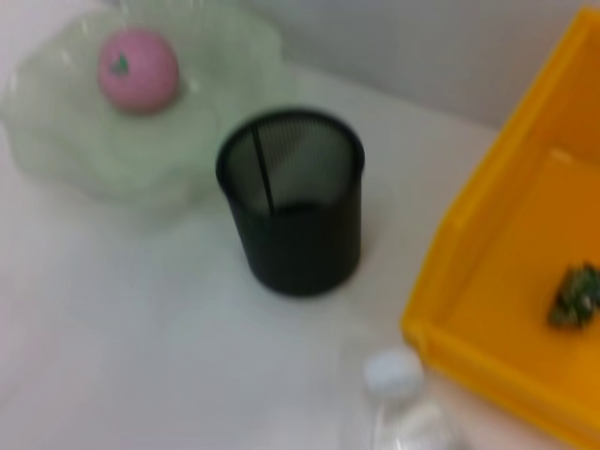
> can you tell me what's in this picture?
a blurry view of a white surface with a black mesh cup, a pale green wavy-edged dish holding a round pink object, a yellow-orange bin with a small dark green item in it, and a clear bottle with a white cap.
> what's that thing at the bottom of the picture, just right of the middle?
a clear bottle with a white cap
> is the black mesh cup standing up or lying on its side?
standing upright
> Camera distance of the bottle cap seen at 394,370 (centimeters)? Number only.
34.1
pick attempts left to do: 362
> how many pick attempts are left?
362 pick attempts
